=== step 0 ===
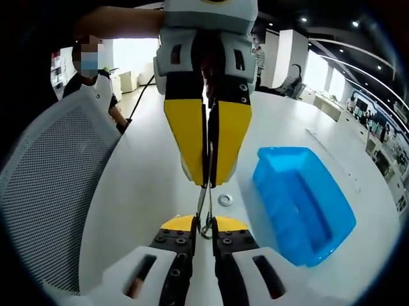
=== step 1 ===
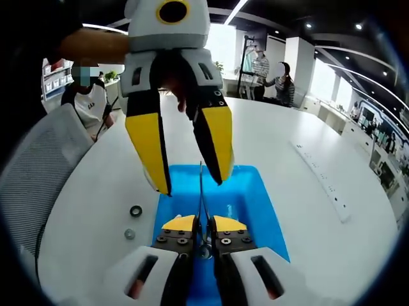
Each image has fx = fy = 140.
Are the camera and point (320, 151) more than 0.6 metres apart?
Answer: no
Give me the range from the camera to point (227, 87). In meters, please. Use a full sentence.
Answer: From the viewpoint of this photo, point (227, 87) is 2.529 metres away.
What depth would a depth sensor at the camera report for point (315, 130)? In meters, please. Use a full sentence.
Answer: In camera coordinates, point (315, 130) has a depth of 0.484 metres.
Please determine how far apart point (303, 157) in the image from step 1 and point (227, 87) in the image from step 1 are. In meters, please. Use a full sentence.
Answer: Point (227, 87) in the image from step 1 lies at a distance from point (303, 157) in the image from step 1 of about 2.656 metres.
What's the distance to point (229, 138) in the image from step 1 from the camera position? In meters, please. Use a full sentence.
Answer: The z-distance from the camera to point (229, 138) in the image from step 1 is 0.087 metres.
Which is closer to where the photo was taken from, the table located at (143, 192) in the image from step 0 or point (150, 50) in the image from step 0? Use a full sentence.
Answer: Of the table located at (143, 192) in the image from step 0 and point (150, 50) in the image from step 0, the shallower in depth is the table located at (143, 192) in the image from step 0.
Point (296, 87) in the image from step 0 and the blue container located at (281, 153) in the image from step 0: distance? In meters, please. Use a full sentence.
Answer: Between point (296, 87) in the image from step 0 and the blue container located at (281, 153) in the image from step 0, the distance is 2.322 metres.
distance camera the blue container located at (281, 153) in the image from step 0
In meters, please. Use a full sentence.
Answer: The z-distance from the camera to the blue container located at (281, 153) in the image from step 0 is 0.187 metres.
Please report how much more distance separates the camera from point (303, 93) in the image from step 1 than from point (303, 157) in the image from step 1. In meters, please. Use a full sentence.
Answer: Seen from the camera, point (303, 93) in the image from step 1 lies further off than point (303, 157) in the image from step 1 by about 1.458 metres.
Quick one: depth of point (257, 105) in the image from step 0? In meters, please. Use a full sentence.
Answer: Seen from the camera, point (257, 105) in the image from step 0 lies at a depth of 0.484 metres.
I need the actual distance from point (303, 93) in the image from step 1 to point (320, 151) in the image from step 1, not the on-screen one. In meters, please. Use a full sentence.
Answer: Point (320, 151) in the image from step 1 lies at a distance from point (303, 93) in the image from step 1 of about 2.252 metres.
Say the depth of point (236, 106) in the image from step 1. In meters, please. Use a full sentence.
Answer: By my estimate, point (236, 106) in the image from step 1 is 0.571 metres from the camera.
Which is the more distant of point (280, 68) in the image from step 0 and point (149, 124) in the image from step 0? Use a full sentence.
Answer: Seen from the camera, of point (280, 68) in the image from step 0 and point (149, 124) in the image from step 0 the further one is point (280, 68) in the image from step 0.
